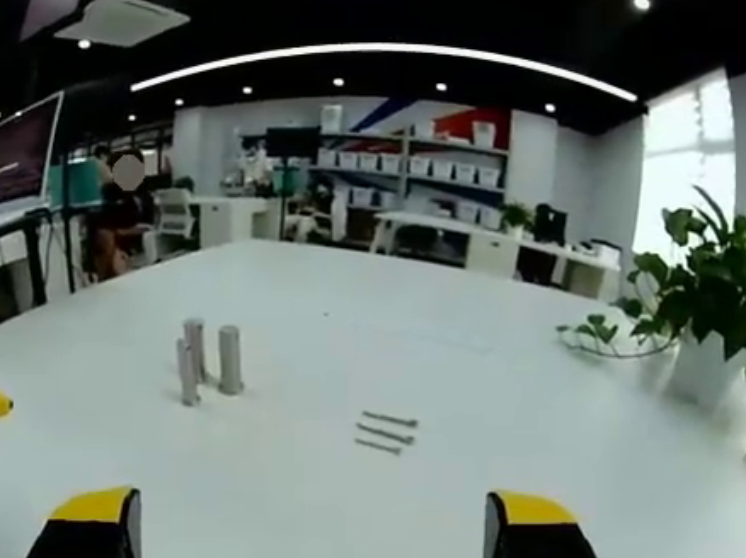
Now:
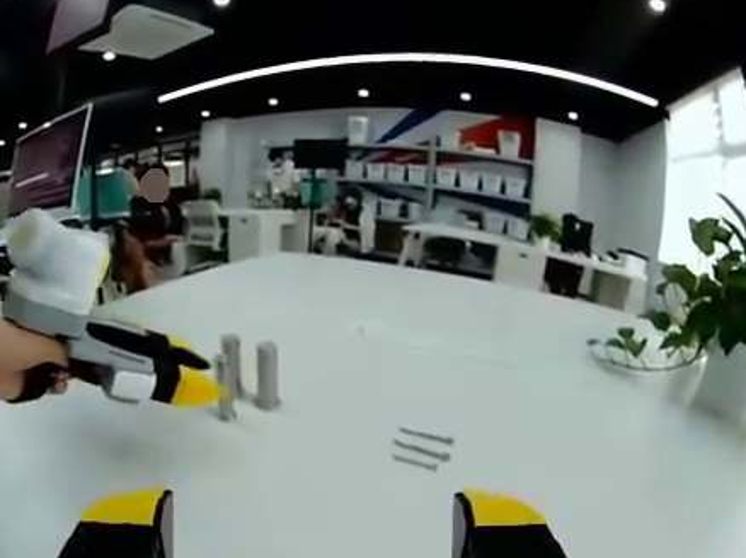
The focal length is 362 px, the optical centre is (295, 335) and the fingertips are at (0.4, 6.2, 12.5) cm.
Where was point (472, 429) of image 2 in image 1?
[441, 413]
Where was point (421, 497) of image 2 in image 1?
[386, 481]
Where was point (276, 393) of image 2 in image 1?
[239, 378]
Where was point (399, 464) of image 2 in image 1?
[362, 447]
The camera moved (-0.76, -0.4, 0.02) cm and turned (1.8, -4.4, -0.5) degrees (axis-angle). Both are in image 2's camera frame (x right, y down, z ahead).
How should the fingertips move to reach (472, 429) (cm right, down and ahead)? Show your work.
In image 1: (441, 413)
Lens distortion: too large to triangulate
Depth by eye ≈ 31.7 cm
Right of the camera ≈ 17.4 cm
Down from the camera ≈ 9.3 cm
Offset = (right, down, depth) − fingertips = (17.4, 9.3, 31.7) − (0.4, 6.2, 12.5) = (17.0, 3.1, 19.2) cm
Would closing now pinch that exact spot? no
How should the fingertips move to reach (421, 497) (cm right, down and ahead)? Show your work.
In image 1: (386, 481)
Lens distortion: too large to triangulate
Depth by eye ≈ 23.9 cm
Right of the camera ≈ 9.4 cm
Down from the camera ≈ 12.1 cm
Offset = (right, down, depth) − fingertips = (9.4, 12.1, 23.9) − (0.4, 6.2, 12.5) = (9.0, 5.9, 11.4) cm
Would closing now pinch that exact spot? no
